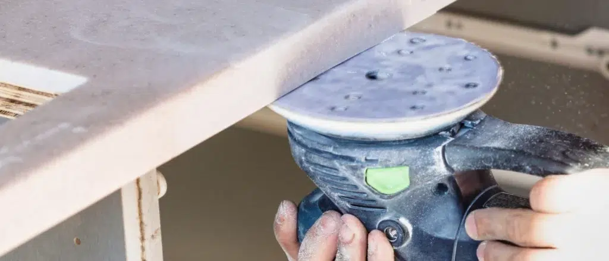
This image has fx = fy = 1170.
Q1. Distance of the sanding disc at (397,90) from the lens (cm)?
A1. 74.9

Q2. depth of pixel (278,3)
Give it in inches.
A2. 31.3

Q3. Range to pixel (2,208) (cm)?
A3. 60.1

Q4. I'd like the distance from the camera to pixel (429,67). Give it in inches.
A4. 30.6

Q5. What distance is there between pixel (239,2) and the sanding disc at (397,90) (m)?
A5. 0.130

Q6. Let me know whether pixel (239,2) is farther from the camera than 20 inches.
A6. yes

